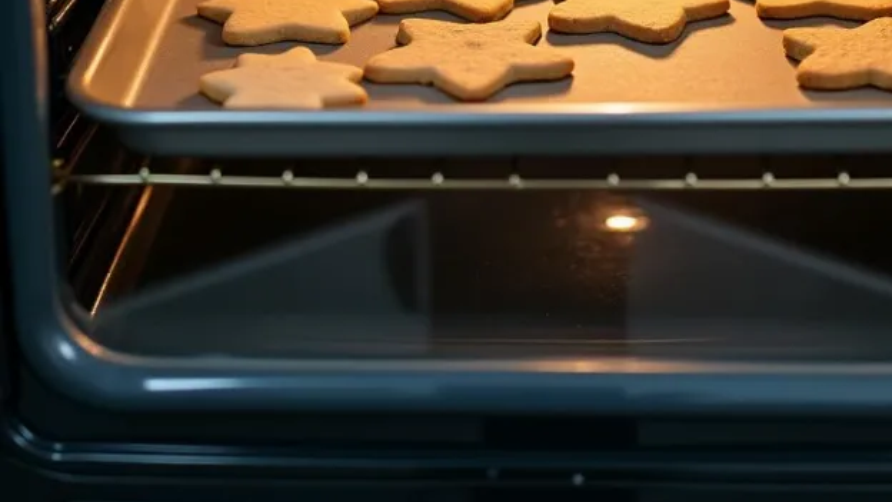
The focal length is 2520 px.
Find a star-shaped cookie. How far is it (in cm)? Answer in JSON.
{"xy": [466, 57], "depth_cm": 105.2}
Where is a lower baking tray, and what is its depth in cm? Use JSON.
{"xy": [612, 75], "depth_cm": 106.2}
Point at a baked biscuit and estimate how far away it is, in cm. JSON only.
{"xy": [882, 57], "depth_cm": 104.6}
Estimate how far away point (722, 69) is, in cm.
106.8
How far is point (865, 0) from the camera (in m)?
1.11
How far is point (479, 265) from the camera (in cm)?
106.6
